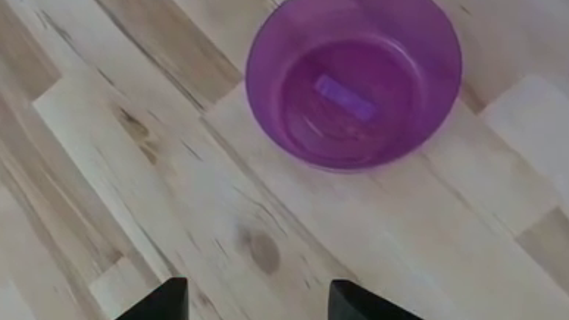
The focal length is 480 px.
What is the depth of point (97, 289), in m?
0.327
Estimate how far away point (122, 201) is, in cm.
33.4
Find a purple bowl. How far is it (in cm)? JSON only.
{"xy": [355, 66], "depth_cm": 31.1}
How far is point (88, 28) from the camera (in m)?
0.365
